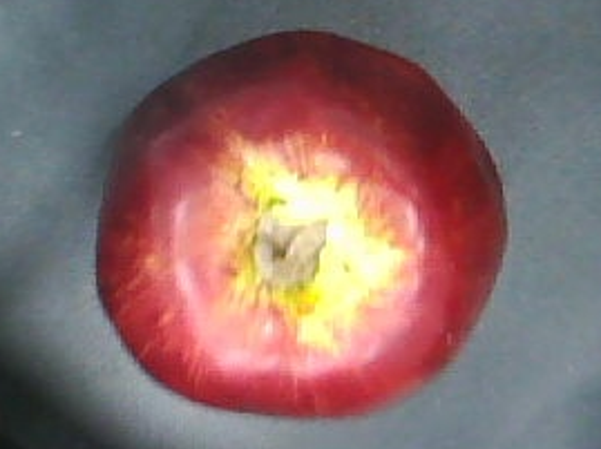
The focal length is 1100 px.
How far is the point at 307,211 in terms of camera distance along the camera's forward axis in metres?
0.18

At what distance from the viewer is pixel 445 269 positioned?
18.5 cm

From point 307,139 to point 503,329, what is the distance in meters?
0.10

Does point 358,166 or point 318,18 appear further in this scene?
point 318,18

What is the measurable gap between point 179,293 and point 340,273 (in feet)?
0.09

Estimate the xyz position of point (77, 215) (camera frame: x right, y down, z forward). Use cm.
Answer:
(-5.2, -0.2, 25.8)

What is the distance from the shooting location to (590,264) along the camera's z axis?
26.1cm

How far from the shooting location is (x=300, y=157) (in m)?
0.18

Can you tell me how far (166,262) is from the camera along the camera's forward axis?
187mm

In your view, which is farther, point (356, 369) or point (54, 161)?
point (54, 161)

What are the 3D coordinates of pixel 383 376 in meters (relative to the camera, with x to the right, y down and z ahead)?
(0.014, 0.026, 0.184)

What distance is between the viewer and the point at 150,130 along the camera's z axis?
7.82 inches

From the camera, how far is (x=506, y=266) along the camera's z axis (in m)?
0.26

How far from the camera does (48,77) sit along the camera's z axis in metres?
0.26

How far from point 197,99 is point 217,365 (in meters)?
0.05

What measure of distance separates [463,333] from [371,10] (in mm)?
91

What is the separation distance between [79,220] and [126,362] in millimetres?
36

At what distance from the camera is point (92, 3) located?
0.833 ft

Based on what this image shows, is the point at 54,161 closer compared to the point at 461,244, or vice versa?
the point at 461,244

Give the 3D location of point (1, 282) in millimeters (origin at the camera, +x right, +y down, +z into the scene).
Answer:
(-70, 14, 260)

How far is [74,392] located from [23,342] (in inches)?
0.67
